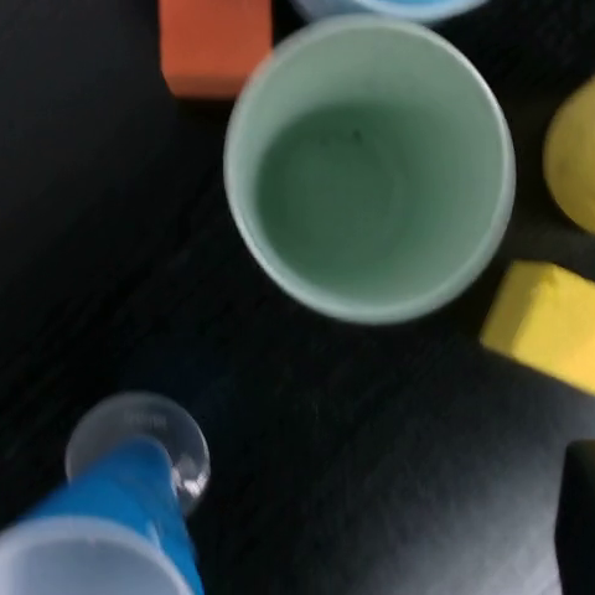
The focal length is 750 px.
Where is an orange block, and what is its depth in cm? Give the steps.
Location: (213, 40)
Edges: (161, 48), (270, 48)
Span in pixels = 270 - 161 = 109 px
True span ≈ 3.7 cm
Depth = focal length * true span / span in pixels = 750 * 3.7 / 109 = 25.5 cm
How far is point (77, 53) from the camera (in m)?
0.288
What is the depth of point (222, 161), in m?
0.296
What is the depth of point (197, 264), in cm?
29.4
